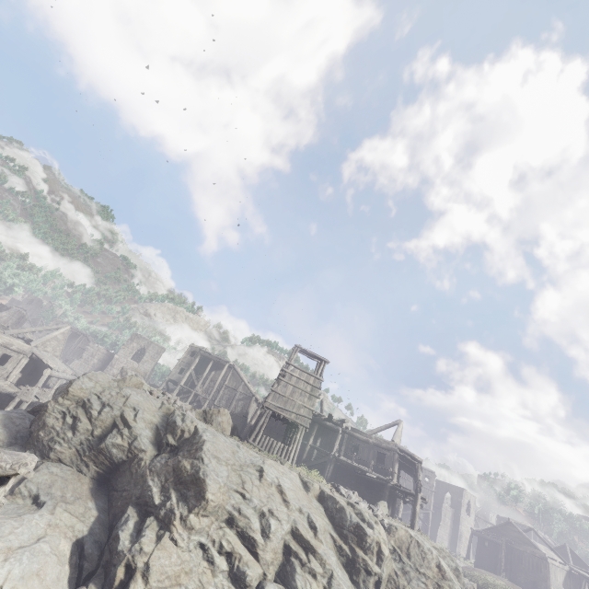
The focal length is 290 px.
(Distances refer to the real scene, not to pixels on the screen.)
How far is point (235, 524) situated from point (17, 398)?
68.3 feet

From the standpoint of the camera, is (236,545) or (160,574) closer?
(160,574)

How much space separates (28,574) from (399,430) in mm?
28253

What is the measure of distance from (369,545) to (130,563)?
34.0 ft

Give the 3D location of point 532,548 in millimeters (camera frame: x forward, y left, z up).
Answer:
(41844, -33802, -36156)

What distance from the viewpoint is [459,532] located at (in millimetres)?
58375

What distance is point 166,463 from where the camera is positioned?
12.4 meters

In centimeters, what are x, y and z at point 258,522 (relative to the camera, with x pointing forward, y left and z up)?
(1201, 148, -929)

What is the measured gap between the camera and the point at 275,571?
11.8m

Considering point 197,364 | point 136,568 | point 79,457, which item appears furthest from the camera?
point 197,364

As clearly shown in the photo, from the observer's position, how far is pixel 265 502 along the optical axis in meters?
12.7

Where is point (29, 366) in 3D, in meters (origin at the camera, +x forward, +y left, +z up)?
(26.22, 23.56, -6.43)

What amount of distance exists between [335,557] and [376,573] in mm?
2028

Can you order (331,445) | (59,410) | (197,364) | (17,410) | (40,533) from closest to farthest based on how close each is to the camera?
(40,533), (59,410), (17,410), (331,445), (197,364)

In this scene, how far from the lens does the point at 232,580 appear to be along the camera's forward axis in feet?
34.6

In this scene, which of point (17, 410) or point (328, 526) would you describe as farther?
point (17, 410)

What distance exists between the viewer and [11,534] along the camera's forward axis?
355 inches

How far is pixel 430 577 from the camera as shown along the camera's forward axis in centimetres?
1476

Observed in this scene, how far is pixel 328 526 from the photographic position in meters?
14.1

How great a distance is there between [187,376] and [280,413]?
77.6 ft

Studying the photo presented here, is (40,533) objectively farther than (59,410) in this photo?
No

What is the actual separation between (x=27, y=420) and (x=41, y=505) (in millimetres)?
6111

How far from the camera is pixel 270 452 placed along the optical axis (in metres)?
20.5
